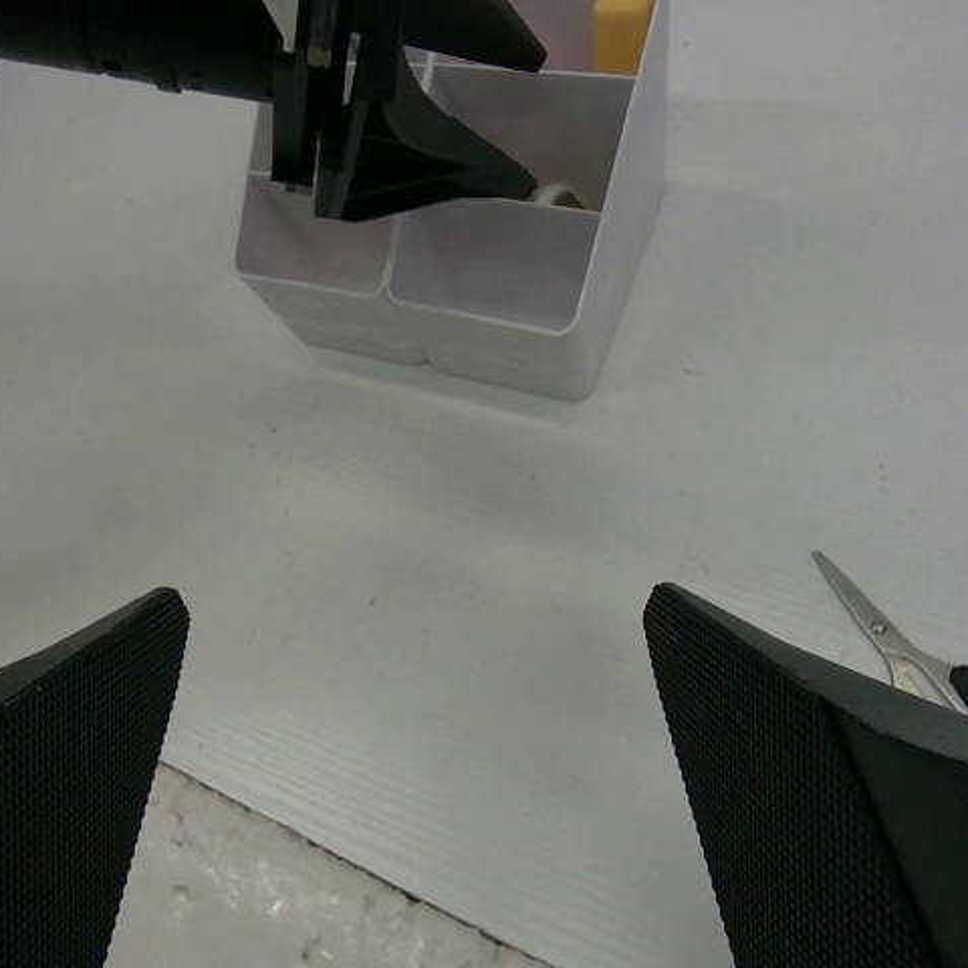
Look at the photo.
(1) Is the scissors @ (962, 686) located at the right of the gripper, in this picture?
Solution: Yes.
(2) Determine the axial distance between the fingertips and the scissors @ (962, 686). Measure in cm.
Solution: 5.6
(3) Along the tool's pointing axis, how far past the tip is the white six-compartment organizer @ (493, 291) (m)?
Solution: 0.270
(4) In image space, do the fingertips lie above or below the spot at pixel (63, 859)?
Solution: Above.
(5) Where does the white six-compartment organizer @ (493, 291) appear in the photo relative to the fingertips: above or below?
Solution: Above.
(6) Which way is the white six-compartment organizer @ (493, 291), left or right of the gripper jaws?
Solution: right
